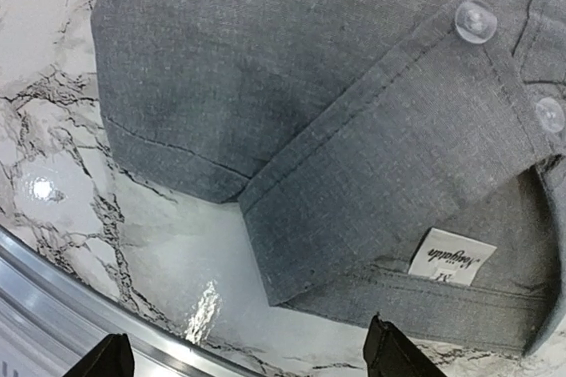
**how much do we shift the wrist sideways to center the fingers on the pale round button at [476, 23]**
Right: 6.0 cm

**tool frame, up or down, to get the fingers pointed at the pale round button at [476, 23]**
Up

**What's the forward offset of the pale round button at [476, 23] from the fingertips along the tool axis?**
Roughly 1.6 cm

